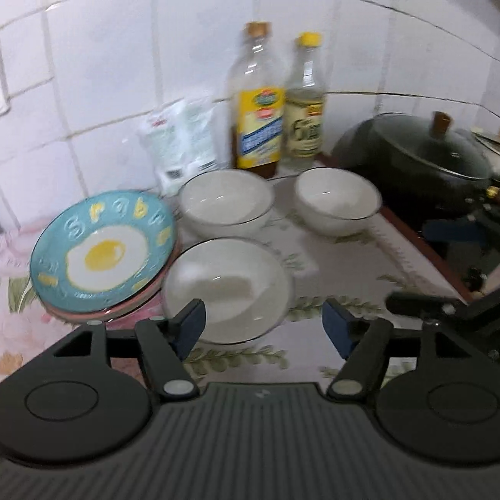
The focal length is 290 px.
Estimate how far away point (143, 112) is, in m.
0.377
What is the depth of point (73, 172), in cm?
38.1
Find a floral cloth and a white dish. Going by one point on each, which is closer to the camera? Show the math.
Floral cloth: at (387, 262), depth ≈ 36.4 cm
White dish: at (243, 285), depth ≈ 31.3 cm
Depths: 31.3 < 36.4
Closer to the camera: white dish
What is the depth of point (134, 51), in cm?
30.7
